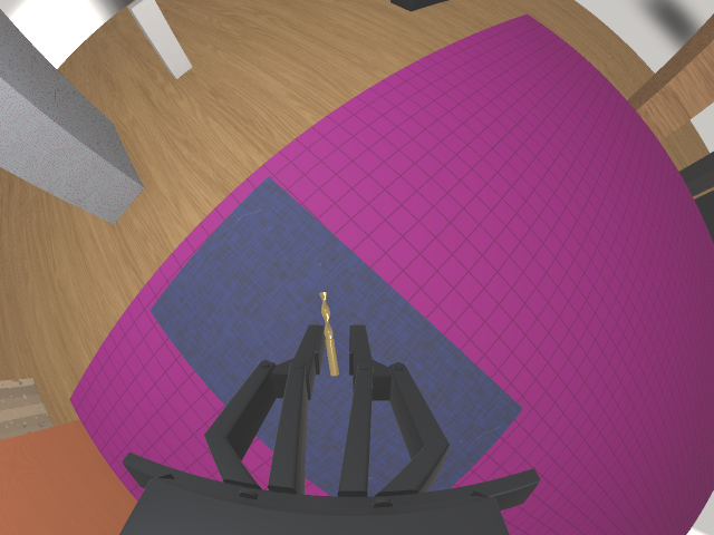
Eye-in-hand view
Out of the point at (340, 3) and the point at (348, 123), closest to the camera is the point at (348, 123).
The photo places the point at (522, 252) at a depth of 26.7 centimeters.
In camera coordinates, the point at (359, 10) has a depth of 121.3 centimeters.
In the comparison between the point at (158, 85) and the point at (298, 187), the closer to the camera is the point at (298, 187).
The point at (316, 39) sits 114.8 centimeters from the camera.
